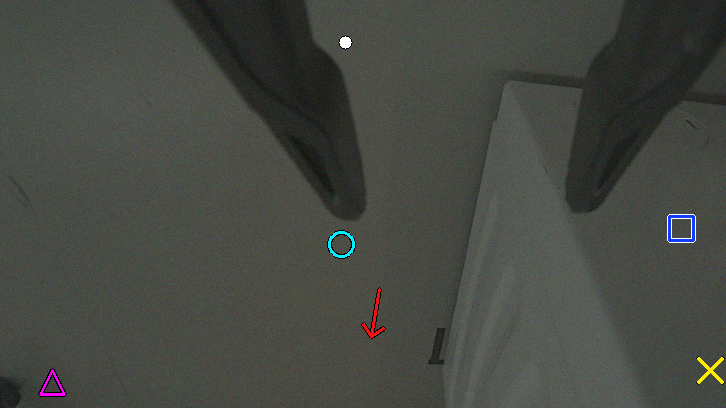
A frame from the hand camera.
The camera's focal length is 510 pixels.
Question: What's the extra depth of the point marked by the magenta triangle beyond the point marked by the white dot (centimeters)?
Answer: 28.6 centimetres.

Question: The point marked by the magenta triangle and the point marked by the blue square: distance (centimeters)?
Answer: 81.6 centimetres.

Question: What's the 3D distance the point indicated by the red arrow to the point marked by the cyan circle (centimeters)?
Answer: 15.6 centimetres.

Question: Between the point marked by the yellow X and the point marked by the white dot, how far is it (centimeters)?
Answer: 38.3 centimetres.

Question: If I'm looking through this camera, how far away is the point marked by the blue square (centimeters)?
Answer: 27.1 centimetres.

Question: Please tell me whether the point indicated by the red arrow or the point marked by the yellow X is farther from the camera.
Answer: The point indicated by the red arrow.

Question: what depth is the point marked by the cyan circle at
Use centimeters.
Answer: 59.2 centimetres.

